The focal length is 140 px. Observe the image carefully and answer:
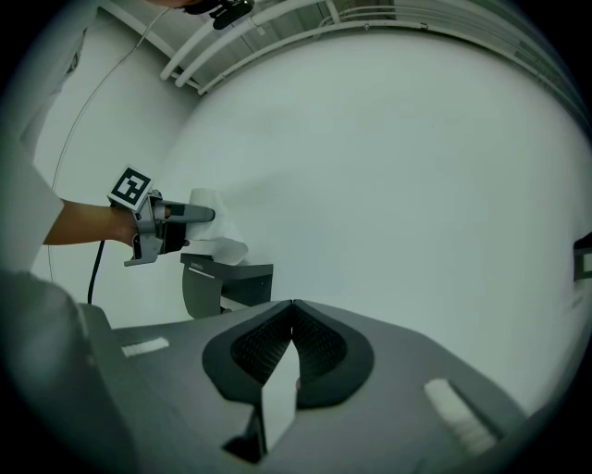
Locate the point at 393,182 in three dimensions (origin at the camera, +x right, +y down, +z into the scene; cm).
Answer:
(18.7, -9.7, 22.6)

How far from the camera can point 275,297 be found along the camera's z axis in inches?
11.05

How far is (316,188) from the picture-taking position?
285 millimetres

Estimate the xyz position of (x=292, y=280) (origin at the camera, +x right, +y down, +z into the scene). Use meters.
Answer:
(-0.006, 0.093, 0.273)

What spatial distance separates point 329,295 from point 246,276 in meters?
0.152

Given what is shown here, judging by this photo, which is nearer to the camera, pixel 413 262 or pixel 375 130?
pixel 413 262

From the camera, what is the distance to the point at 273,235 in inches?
12.06

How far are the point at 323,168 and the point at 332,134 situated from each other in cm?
10.4

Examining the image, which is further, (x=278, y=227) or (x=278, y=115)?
(x=278, y=115)

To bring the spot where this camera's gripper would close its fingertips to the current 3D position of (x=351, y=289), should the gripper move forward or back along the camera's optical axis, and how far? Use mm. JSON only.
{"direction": "forward", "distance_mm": 121}

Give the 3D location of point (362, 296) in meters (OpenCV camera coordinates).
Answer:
(0.116, 0.110, 0.219)

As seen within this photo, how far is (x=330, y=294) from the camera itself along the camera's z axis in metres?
0.241

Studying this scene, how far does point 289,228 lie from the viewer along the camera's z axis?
294 mm

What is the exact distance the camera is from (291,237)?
28.9cm

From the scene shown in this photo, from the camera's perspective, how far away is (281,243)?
29.5 centimetres

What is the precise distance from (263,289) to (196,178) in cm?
55.1

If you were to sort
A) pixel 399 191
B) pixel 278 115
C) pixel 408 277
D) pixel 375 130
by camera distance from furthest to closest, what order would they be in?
pixel 278 115
pixel 375 130
pixel 399 191
pixel 408 277

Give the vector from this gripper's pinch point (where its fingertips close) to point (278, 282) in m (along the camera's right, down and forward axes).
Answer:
(-0.028, 0.050, 0.177)

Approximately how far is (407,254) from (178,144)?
1.415 metres

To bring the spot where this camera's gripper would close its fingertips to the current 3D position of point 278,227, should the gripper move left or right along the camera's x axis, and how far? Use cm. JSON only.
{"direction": "left", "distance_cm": 3.0}

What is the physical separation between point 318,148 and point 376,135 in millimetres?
139

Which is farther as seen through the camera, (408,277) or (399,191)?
(399,191)

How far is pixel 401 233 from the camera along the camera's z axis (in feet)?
0.686

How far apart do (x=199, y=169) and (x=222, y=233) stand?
477mm

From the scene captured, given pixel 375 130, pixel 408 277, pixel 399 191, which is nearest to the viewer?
pixel 408 277

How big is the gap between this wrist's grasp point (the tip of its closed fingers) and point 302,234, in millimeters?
182

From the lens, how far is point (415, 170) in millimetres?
209
